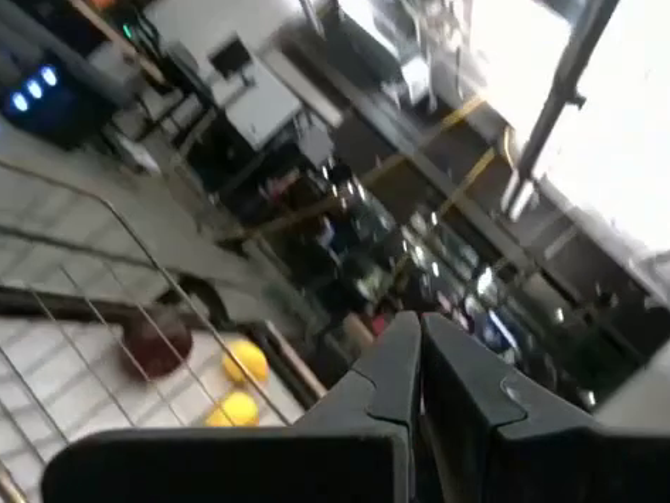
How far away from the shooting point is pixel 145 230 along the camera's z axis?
3.498 meters

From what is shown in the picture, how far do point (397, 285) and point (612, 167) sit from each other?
93.46 inches

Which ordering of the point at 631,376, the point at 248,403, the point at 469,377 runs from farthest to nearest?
the point at 631,376, the point at 248,403, the point at 469,377

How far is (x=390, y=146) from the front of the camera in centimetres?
525.1

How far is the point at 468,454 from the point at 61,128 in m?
3.780

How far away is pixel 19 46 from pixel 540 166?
137.50 inches

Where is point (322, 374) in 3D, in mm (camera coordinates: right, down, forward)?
(-53, 553, 2069)

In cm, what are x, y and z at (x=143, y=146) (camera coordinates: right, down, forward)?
(-189.3, -104.4, 475.6)

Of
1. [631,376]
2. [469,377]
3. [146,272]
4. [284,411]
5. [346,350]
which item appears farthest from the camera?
[631,376]

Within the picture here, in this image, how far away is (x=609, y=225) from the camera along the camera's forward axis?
4.431m

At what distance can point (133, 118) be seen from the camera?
16.177 ft

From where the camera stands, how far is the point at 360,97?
5319mm

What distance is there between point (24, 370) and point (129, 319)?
0.163 meters

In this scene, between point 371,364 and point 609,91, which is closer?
point 371,364

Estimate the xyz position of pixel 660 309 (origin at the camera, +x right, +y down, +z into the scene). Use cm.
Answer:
(355.5, 63.4, 466.7)

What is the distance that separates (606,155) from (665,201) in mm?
598

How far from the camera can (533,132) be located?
2.865 meters

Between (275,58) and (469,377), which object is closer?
(469,377)

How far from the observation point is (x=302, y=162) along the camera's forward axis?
519.5cm

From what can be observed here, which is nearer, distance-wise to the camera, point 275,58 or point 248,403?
point 248,403

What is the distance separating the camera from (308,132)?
207.85 inches

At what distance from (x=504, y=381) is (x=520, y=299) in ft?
17.496

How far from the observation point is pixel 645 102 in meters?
2.879
